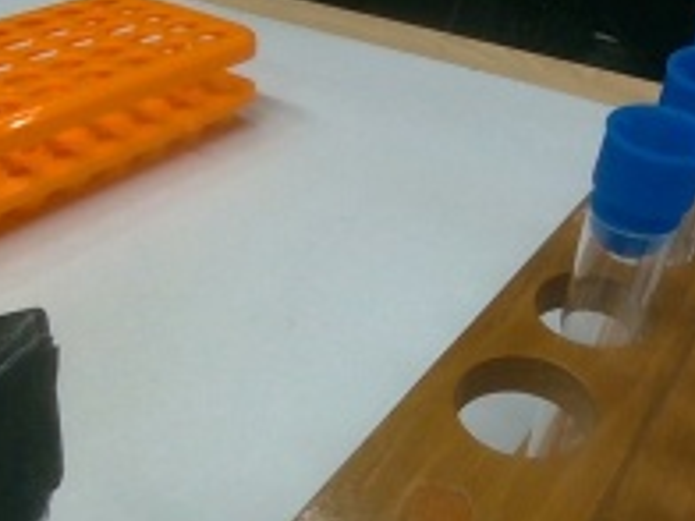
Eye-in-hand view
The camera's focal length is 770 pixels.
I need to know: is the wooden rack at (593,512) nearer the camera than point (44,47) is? Yes
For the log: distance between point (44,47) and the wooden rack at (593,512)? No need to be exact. 36 centimeters
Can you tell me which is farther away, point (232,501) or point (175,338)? Point (175,338)
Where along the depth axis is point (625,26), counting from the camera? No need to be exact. 197 centimeters
